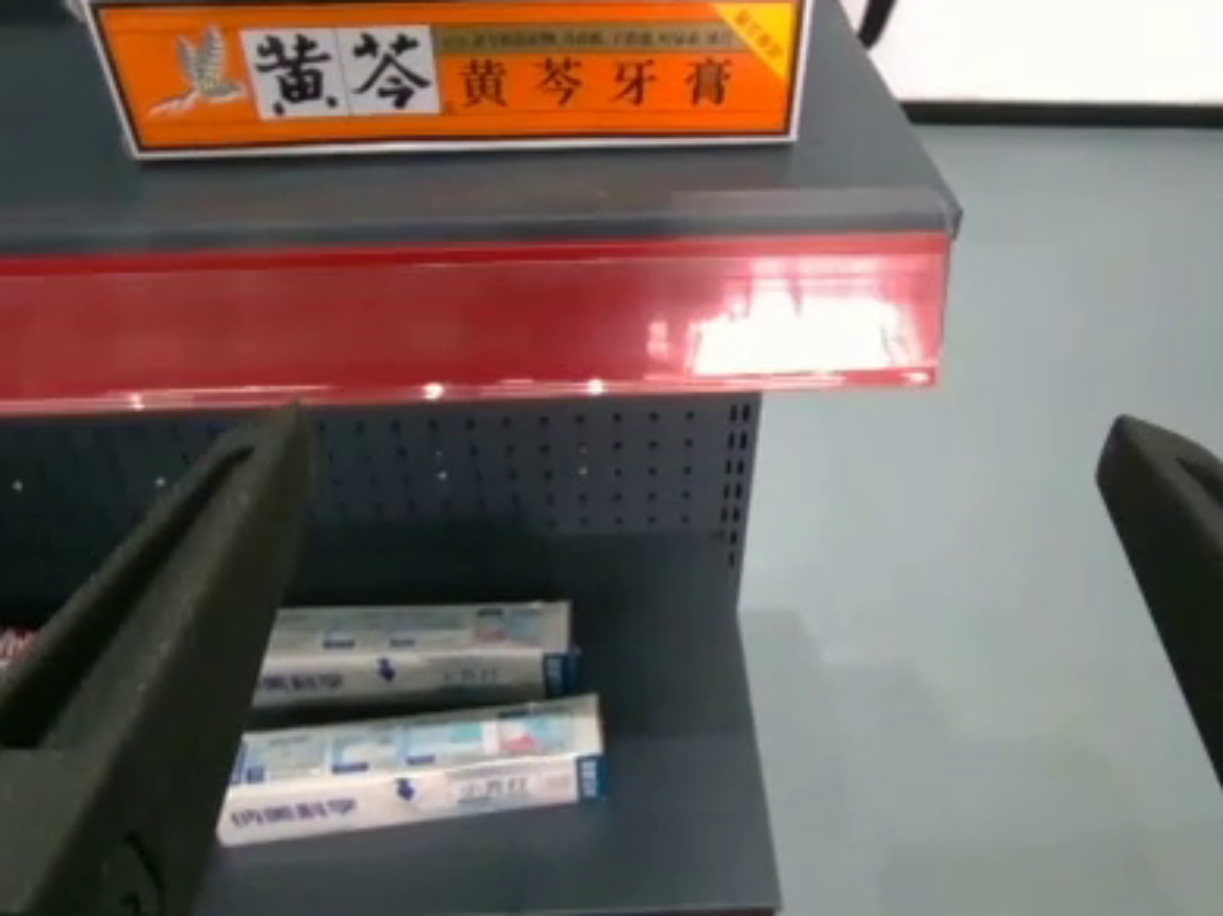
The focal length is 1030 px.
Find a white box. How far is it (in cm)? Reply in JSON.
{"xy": [384, 773], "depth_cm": 58.7}
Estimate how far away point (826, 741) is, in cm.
129.4
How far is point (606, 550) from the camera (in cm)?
75.1
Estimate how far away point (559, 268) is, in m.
0.276
